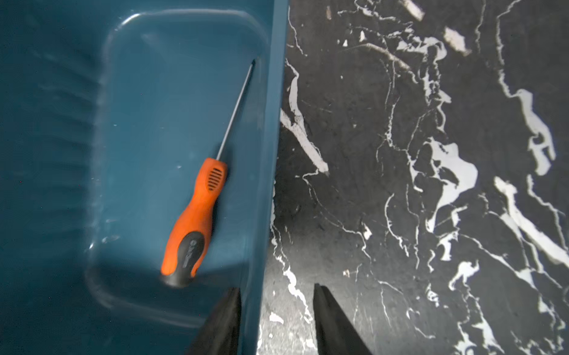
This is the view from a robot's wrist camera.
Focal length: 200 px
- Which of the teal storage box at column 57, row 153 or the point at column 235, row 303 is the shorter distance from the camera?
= point at column 235, row 303
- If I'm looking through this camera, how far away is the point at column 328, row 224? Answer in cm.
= 14.9
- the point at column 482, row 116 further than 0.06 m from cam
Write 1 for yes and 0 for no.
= 1
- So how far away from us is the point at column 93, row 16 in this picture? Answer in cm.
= 15.6
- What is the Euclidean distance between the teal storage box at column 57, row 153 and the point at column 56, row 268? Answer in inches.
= 3.1
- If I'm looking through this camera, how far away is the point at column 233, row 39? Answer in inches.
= 6.4
